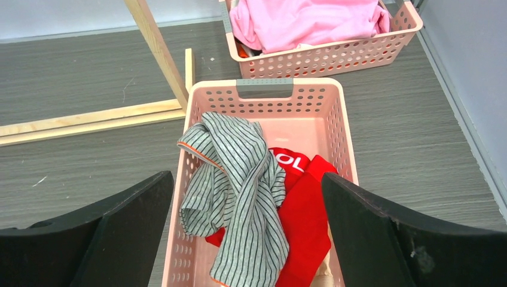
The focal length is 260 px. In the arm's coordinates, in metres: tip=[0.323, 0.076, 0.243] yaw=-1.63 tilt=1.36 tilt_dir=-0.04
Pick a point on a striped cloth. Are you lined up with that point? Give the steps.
Striped cloth: at (254, 239)
Spot straight below the gripper: (258, 225)
Offset right in the image ≈ -0.004 m
Offset up in the image ≈ -0.014 m
Image right, in the arm's axes = (cos(yaw), sin(yaw)) = (cos(-1.63), sin(-1.63)) = (-0.059, -0.998)
Image up, in the arm's axes = (-sin(yaw), cos(yaw)) = (0.998, -0.059)
Move = offset right · image right + offset up · image up = -0.004 · (-0.059, -0.998) + (-0.014) · (0.998, -0.059) = (-0.014, 0.005) m
New position = tip + move = (0.323, 0.076) + (-0.014, 0.005) = (0.309, 0.081) m
Length of the move = √((-0.014)² + 0.005²) = 0.015 m
Lined up (within 0.02 m)? 0.015 < 0.02, so yes
